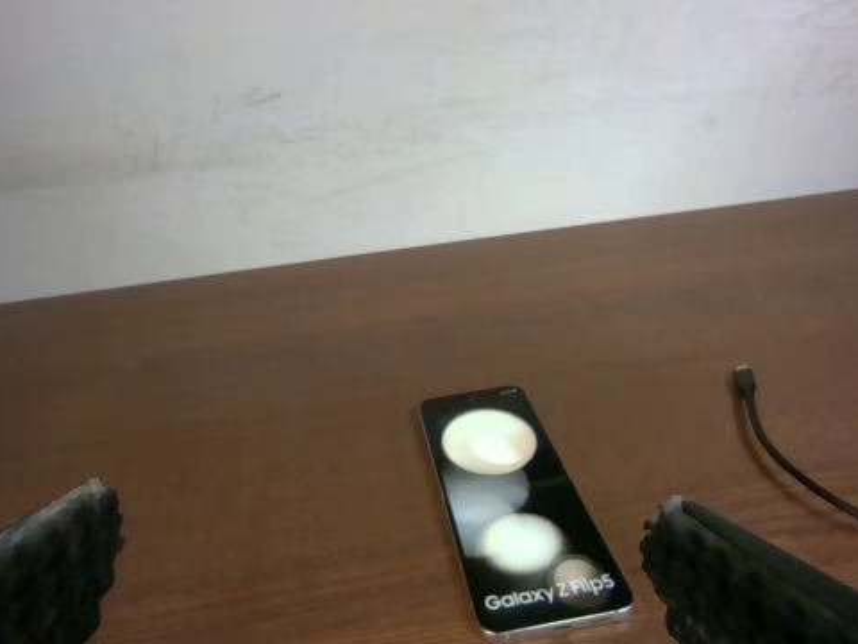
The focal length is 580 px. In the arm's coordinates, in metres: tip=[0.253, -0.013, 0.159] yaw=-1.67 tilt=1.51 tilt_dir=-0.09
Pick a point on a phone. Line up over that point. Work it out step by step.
Phone: pixel (547, 584)
Spot straight below the gripper: below the image
Gap right in the image: about 0.052 m
Gap up in the image: about 0.106 m
Image right, in the arm's axes = (cos(yaw), sin(yaw)) = (cos(-1.67), sin(-1.67)) = (-0.099, -0.995)
Image up, in the arm's axes = (-sin(yaw), cos(yaw)) = (0.995, -0.099)
Move = gap right * image right + gap up * image up = 0.052 * (-0.099, -0.995) + 0.106 * (0.995, -0.099) = (0.100, -0.062) m
New position = tip + move = (0.253, -0.013) + (0.100, -0.062) = (0.353, -0.075) m
Length of the move = sqrt(0.100^2 + (-0.062)^2) = 0.118 m
Lined up before the move (within 0.02 m)? 0.118 >= 0.02, so no
